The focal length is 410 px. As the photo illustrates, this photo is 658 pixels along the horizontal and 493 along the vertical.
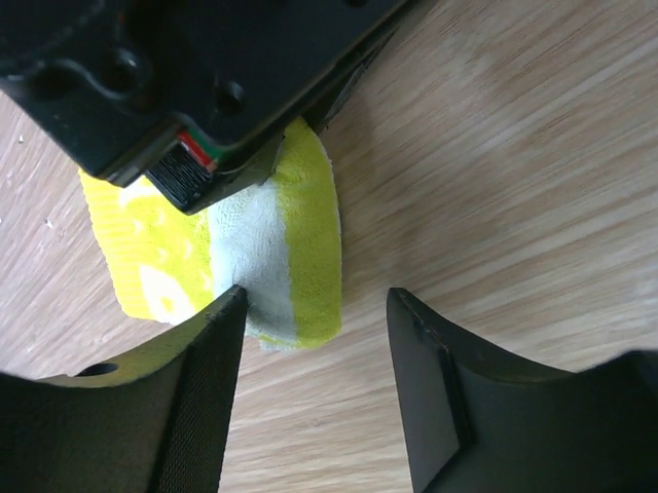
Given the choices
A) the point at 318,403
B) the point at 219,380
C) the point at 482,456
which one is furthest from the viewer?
the point at 318,403

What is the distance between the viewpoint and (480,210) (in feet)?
0.42

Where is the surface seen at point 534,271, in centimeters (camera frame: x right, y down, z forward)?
(6.4, 0.7, 12.6)

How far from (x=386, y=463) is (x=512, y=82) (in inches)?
6.44

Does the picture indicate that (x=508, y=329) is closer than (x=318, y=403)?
Yes

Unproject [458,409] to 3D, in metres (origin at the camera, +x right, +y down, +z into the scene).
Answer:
(0.024, 0.030, 0.076)

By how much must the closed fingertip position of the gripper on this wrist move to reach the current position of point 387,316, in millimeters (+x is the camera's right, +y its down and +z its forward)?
(26, 8, 8)

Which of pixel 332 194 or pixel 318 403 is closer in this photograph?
pixel 332 194

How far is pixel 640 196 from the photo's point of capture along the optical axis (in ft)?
0.35

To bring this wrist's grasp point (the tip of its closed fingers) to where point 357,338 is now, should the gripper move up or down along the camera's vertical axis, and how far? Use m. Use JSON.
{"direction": "down", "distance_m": 0.019}

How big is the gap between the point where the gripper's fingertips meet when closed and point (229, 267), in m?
0.04

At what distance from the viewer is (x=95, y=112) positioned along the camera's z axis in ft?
0.14

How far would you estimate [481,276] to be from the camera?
0.442 feet

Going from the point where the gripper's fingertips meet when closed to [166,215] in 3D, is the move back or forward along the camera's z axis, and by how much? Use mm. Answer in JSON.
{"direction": "forward", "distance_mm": 19}

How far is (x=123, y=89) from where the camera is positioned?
0.131ft

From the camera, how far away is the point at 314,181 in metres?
0.13

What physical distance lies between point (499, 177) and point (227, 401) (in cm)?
10.5

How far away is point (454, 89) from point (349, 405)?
137 millimetres

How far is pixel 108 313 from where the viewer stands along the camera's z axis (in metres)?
0.26

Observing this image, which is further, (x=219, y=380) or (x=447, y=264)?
(x=447, y=264)

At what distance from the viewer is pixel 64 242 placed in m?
0.25

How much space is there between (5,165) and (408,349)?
0.923ft

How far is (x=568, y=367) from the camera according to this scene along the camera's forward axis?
131mm

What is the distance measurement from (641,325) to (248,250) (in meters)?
0.12

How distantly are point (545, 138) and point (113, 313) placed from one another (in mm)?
251

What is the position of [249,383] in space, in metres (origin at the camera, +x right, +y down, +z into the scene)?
(-0.042, 0.070, 0.210)

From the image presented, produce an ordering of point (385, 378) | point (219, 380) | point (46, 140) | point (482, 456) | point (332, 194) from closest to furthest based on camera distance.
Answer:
1. point (482, 456)
2. point (219, 380)
3. point (332, 194)
4. point (385, 378)
5. point (46, 140)
